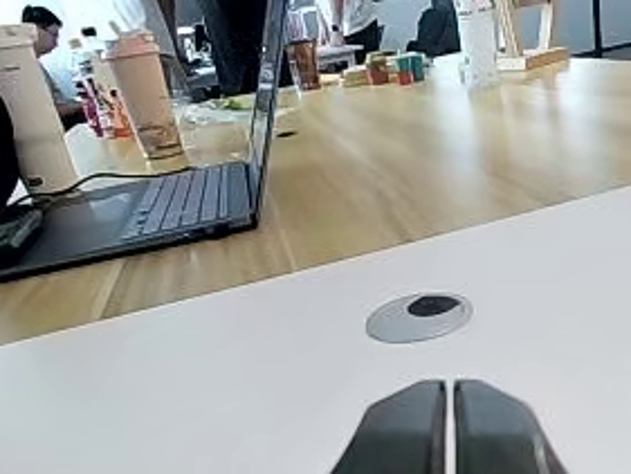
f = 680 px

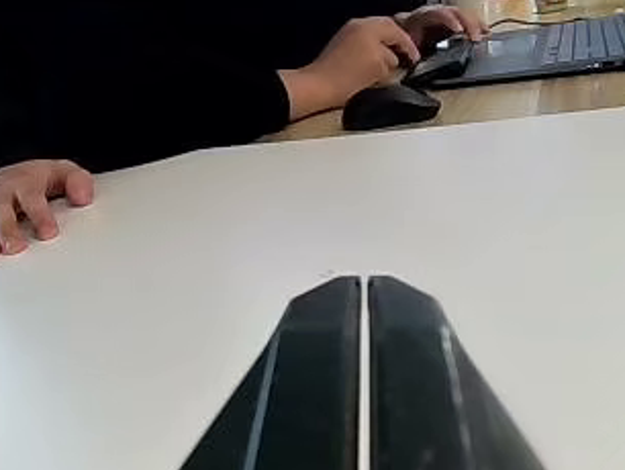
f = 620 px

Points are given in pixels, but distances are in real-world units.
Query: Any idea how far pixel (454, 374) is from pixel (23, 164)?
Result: 54.5 centimetres
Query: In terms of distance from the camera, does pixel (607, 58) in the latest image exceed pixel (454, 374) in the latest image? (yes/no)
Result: yes
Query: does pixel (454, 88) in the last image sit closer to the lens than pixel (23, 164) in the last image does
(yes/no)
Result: no
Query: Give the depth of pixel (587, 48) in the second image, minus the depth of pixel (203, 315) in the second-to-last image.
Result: 25.5 centimetres
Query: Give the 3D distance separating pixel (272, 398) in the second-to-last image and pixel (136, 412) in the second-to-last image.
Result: 6.7 centimetres
